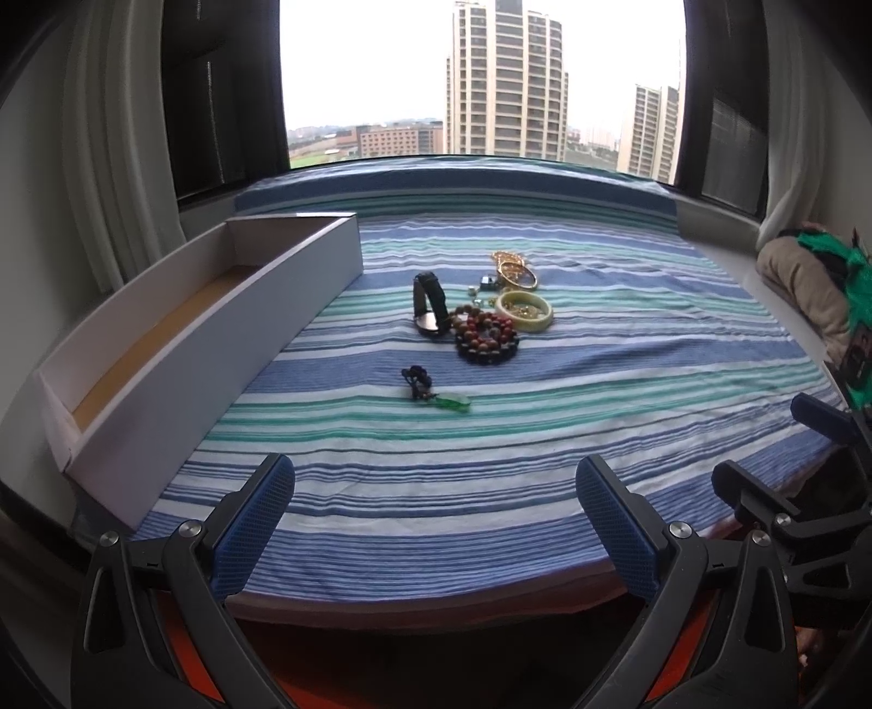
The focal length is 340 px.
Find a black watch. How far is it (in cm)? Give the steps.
Pixel: (425, 286)
Edge pixels: (421, 272), (435, 335)
Size in the image = √((435 − 421)² + (335 − 272)²) = 65 px
Physical size ≈ 7.5 cm
Depth = focal length × physical size ÷ size in the image = 340 × 7.5 ÷ 65 = 39.2 cm
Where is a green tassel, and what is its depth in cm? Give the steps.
Pixel: (458, 402)
Edge pixels: (432, 397), (470, 404)
Size in the image = √((470 − 432)² + (404 − 397)²) = 39 px
Physical size ≈ 3.6 cm
Depth = focal length × physical size ÷ size in the image = 340 × 3.6 ÷ 39 = 31.4 cm
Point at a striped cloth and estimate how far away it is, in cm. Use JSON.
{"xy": [661, 370], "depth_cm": 34.2}
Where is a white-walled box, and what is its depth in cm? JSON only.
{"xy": [152, 367], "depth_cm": 20.9}
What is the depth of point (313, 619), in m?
0.17
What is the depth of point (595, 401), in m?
0.31
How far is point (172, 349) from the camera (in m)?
0.23
